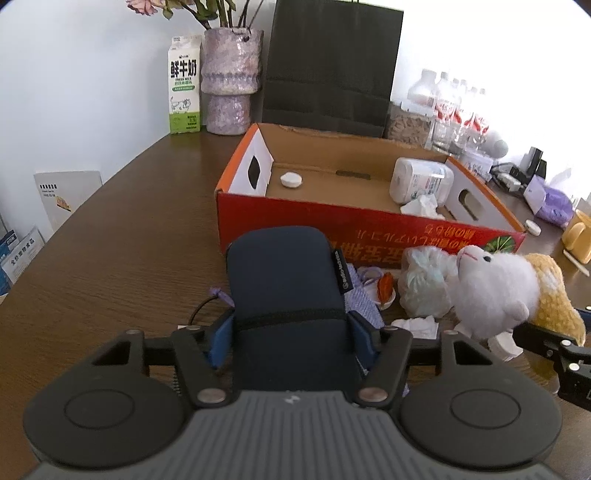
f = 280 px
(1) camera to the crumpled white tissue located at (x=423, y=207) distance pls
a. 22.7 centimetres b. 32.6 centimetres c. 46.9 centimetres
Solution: b
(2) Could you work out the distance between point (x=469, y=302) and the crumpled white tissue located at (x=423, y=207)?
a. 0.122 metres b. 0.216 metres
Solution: b
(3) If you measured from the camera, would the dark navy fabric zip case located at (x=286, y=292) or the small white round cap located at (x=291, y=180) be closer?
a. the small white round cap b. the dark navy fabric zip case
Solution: b
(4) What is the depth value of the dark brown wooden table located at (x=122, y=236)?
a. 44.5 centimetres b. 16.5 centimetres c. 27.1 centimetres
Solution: c
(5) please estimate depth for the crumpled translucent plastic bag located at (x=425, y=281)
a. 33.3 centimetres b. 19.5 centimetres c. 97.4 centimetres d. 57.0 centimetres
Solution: b
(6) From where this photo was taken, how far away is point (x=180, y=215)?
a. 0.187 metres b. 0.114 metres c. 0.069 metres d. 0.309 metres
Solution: d
